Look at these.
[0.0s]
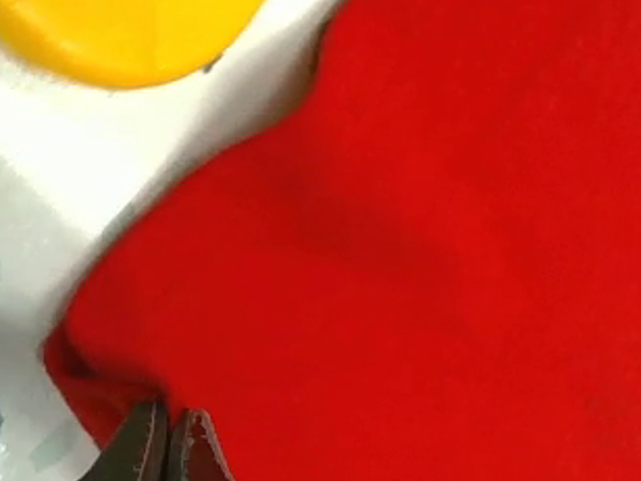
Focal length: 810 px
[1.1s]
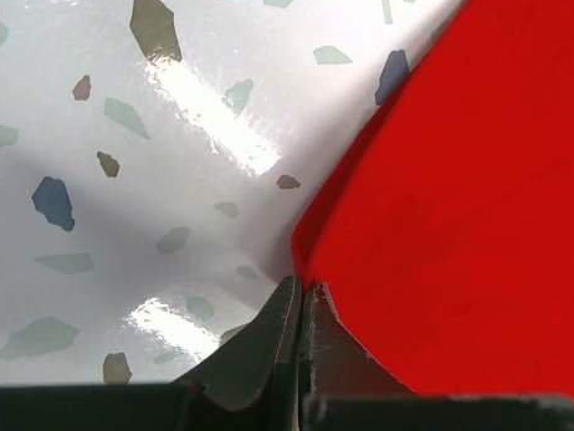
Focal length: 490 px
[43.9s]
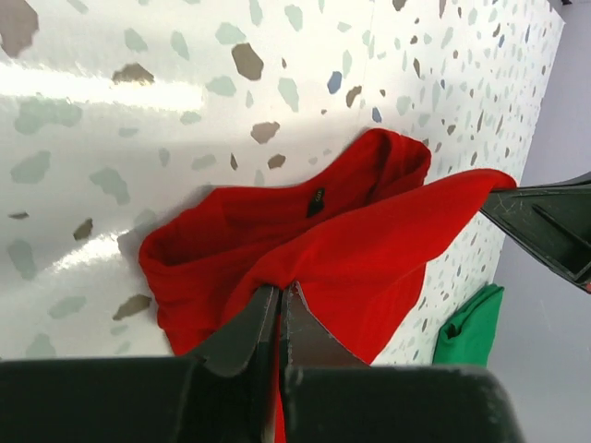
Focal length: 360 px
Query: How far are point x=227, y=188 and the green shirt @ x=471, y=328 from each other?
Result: 509 mm
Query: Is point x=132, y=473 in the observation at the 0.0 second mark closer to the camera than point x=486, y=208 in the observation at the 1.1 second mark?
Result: yes
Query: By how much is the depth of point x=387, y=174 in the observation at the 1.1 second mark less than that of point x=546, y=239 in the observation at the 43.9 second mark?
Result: 58 mm
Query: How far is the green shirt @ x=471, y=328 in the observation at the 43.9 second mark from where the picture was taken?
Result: 560 mm
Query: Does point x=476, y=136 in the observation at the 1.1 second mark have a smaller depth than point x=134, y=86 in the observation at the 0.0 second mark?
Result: no
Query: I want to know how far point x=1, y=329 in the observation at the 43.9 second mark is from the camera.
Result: 142 mm
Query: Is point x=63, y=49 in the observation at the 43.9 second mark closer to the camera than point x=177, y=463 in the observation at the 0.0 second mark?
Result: no
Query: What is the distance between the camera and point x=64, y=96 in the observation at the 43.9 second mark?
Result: 135 mm
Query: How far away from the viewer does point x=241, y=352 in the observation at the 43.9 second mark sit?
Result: 75 mm
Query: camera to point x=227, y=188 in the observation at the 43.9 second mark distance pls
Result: 196 mm
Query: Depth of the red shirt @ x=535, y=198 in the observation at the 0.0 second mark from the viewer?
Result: 230 mm
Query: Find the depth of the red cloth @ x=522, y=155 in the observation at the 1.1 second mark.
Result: 212 mm
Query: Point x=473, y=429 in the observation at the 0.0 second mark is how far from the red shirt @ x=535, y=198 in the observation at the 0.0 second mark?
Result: 68 mm
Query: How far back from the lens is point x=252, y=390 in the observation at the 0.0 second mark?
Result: 190 mm
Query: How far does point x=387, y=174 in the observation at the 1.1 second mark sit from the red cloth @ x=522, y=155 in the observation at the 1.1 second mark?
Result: 71 mm
